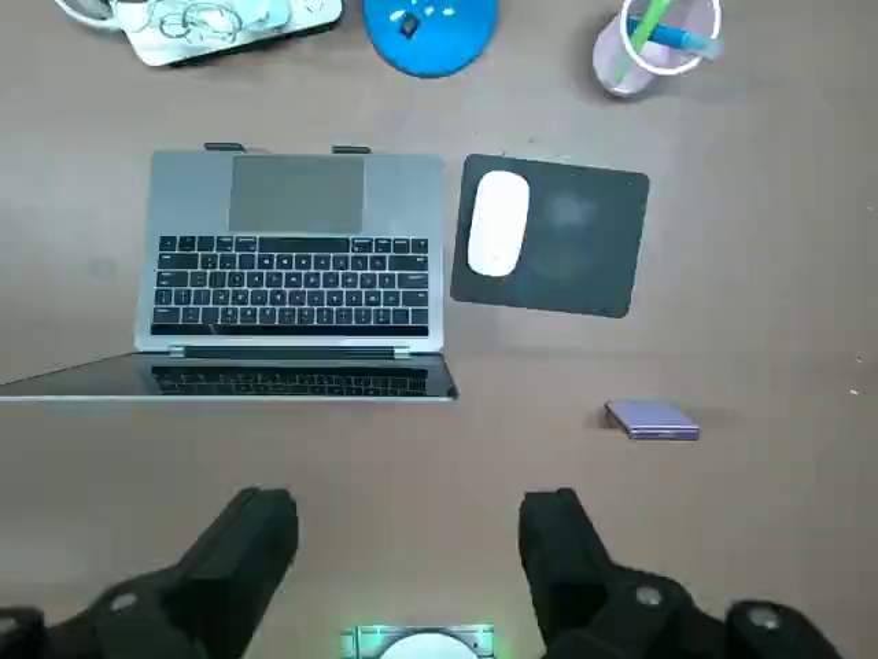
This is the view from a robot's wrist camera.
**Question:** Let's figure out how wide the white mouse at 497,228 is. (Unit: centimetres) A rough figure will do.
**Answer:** 6 centimetres

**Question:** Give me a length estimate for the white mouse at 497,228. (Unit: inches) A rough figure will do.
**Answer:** 4 inches

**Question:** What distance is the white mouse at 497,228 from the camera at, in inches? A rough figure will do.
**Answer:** 23 inches

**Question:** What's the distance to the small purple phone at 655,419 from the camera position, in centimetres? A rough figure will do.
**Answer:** 57 centimetres

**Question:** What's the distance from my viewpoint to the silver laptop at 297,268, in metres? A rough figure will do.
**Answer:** 0.54 metres

